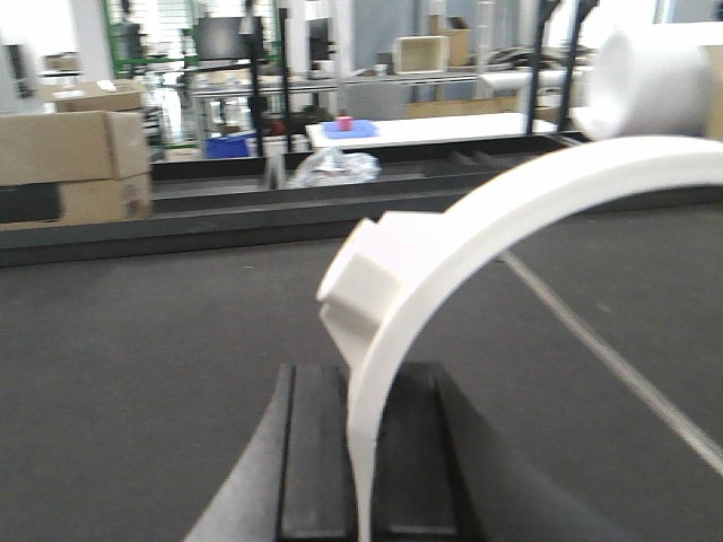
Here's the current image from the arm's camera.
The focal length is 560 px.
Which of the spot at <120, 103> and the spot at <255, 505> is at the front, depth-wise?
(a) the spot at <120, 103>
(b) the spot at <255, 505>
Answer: b
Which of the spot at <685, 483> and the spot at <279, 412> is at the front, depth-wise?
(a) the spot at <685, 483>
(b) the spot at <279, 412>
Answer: b
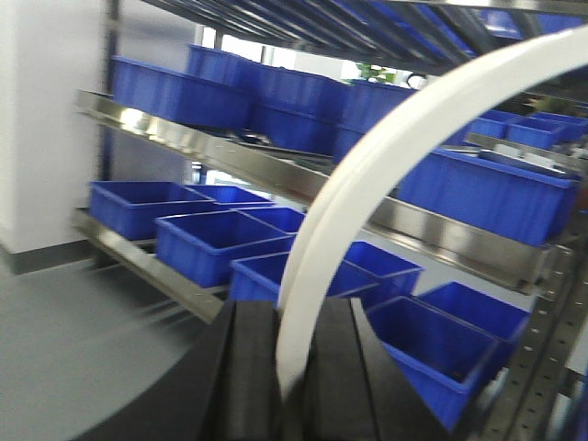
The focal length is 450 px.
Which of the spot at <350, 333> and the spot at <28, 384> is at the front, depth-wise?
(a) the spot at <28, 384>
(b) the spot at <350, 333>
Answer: b
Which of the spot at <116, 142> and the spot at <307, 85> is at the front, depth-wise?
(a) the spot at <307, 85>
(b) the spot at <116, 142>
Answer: a
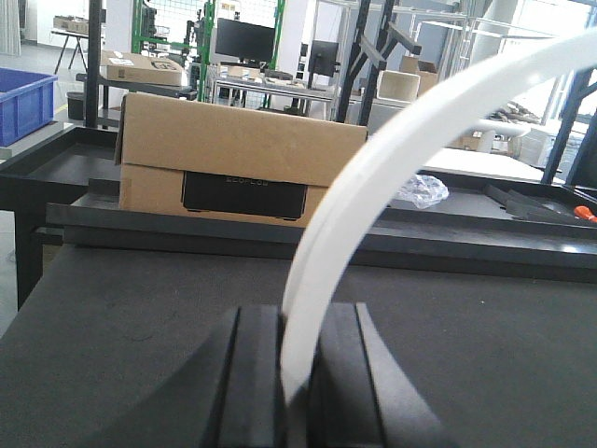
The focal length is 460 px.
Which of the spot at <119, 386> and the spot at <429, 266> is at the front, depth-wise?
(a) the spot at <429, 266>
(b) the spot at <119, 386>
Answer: b
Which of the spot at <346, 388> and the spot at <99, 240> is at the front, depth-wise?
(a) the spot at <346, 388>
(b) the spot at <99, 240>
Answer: a
